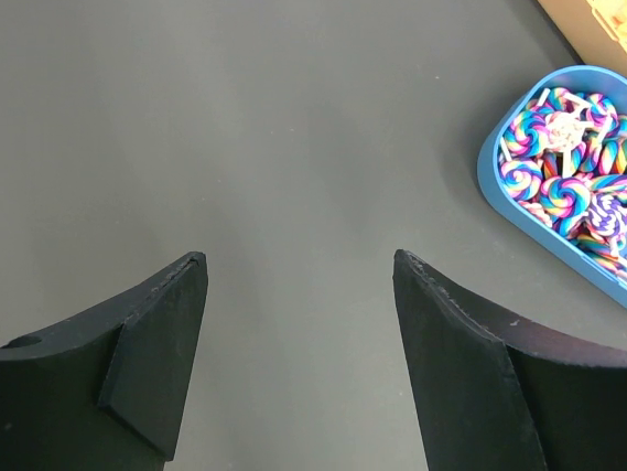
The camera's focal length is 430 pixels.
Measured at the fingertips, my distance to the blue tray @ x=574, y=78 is 23 centimetres.
